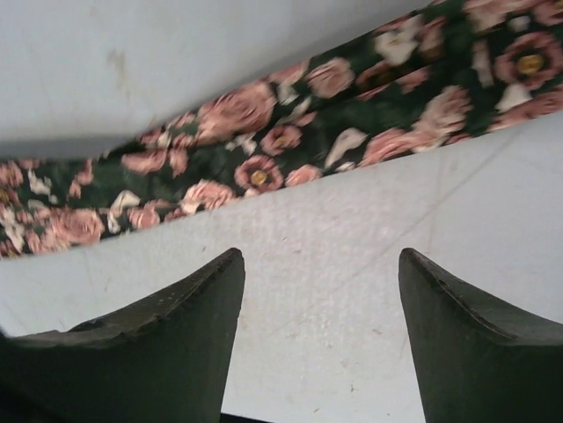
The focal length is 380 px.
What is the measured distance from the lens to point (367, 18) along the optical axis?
0.17 metres

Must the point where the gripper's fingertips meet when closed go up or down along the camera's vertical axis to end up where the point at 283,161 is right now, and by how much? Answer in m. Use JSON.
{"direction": "up", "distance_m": 0.043}

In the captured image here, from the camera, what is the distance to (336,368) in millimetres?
265

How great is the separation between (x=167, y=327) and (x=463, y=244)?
0.564ft

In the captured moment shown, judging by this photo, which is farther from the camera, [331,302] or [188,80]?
[331,302]

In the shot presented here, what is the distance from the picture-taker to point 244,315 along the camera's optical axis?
0.26 metres

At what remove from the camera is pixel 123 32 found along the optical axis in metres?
0.20

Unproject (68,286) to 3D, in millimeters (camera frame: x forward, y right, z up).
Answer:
(291, -154, -55)

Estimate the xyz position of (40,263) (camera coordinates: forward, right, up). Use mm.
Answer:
(287, -171, -37)

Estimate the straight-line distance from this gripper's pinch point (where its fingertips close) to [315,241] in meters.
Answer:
0.07

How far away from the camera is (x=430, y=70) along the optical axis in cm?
15.4

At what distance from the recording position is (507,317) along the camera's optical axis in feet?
0.24

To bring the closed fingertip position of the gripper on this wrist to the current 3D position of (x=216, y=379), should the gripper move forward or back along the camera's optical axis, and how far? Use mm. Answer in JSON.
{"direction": "back", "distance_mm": 34}

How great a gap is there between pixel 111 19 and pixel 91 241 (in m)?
0.13

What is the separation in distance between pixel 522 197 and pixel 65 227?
268 mm

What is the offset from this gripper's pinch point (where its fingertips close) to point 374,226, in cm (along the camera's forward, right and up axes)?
(6.1, 3.7, 1.0)

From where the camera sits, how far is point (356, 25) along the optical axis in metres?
0.17

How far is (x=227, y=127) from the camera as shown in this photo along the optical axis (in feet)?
0.66

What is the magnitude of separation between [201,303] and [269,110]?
116 millimetres

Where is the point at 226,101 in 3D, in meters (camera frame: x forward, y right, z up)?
(0.193, -0.027, 0.055)

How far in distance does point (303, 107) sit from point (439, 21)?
70mm

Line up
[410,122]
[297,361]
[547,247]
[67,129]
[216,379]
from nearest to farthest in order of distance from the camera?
1. [216,379]
2. [410,122]
3. [547,247]
4. [67,129]
5. [297,361]

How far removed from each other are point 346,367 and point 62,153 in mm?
228

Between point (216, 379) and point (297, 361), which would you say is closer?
point (216, 379)

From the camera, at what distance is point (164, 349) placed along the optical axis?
0.08 metres

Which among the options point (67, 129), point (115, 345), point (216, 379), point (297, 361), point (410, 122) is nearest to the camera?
point (115, 345)

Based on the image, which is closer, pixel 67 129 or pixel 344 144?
pixel 344 144
